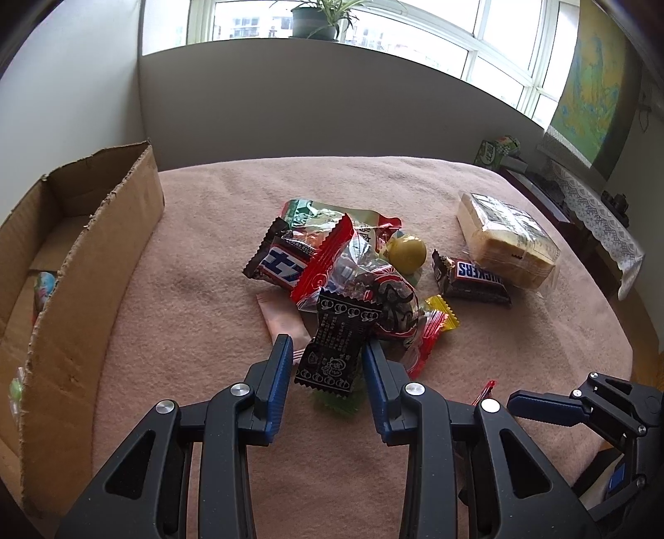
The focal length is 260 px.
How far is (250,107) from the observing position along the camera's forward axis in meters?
0.528

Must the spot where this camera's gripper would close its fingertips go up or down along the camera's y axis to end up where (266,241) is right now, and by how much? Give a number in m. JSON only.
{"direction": "up", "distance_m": 0.056}

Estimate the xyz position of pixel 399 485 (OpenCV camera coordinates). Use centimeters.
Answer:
(3.5, 10.3, 8.9)

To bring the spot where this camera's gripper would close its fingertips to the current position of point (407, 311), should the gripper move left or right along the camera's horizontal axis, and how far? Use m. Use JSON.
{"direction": "right", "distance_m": 0.039}

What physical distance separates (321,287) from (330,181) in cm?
16.4

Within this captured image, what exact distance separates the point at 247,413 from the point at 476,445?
0.074 m

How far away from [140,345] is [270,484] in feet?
0.342

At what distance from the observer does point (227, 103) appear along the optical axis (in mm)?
501

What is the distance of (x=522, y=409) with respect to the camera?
0.105m

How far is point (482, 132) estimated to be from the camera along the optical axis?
710 mm

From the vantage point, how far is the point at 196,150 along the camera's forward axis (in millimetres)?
571

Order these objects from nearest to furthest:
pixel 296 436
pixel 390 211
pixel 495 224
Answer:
pixel 296 436, pixel 495 224, pixel 390 211

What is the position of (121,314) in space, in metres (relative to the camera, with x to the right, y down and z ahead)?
(-0.132, 0.026, 0.124)

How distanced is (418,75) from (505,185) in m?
0.450

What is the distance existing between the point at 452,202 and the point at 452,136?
66.0cm

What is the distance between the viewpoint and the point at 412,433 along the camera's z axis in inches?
2.54

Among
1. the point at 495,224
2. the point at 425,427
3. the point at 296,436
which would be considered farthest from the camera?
the point at 495,224

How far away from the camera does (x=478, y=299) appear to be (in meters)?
0.172

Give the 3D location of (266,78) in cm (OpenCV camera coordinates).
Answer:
(-15.1, -48.7, 48.1)

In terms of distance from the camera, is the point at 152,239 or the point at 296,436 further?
the point at 152,239

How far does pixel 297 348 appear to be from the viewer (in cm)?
13.0

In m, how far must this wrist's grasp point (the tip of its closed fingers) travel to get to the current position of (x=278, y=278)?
0.045

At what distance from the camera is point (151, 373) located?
0.354 feet

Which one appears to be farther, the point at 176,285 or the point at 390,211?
the point at 390,211

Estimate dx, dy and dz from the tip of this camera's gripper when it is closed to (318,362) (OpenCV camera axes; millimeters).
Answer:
(-4, 6, -17)

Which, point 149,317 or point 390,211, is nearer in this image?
point 149,317

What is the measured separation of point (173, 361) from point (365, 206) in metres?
0.197
